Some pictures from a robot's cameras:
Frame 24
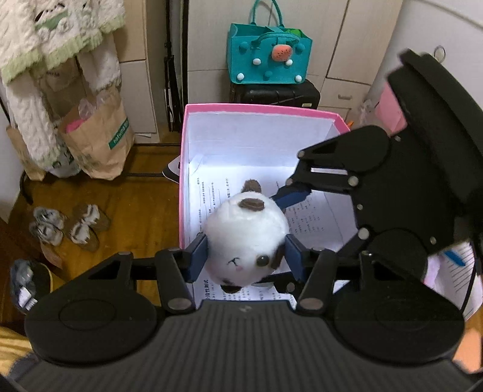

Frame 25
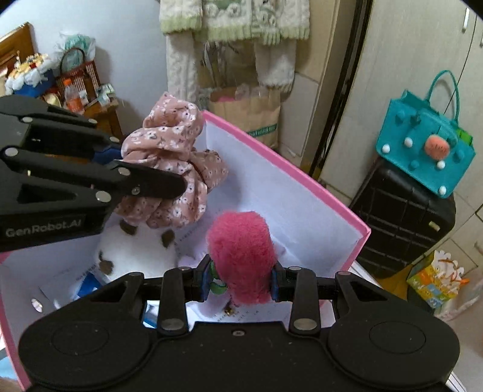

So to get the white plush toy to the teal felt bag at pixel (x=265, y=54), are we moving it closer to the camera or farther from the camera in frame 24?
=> farther
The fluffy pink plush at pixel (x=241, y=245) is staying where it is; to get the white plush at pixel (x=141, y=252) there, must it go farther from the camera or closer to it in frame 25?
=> closer
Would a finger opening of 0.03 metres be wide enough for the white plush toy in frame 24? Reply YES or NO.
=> NO
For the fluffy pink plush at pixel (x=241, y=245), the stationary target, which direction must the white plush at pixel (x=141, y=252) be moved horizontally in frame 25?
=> right
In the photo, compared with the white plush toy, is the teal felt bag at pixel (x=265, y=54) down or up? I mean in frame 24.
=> up
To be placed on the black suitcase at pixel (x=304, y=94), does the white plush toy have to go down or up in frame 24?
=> up
